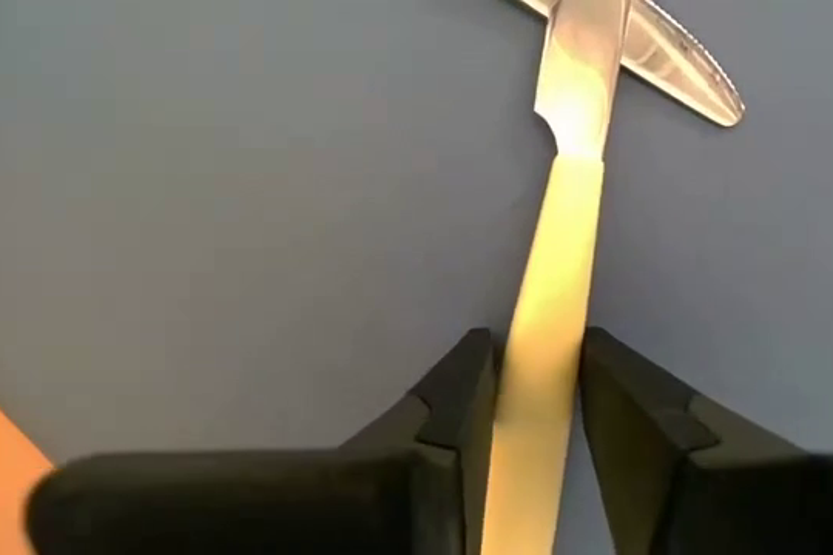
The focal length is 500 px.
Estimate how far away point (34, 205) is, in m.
0.11
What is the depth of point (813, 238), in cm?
10.4
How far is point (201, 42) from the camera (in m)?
0.10
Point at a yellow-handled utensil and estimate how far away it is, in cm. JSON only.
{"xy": [559, 248], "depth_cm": 10.0}
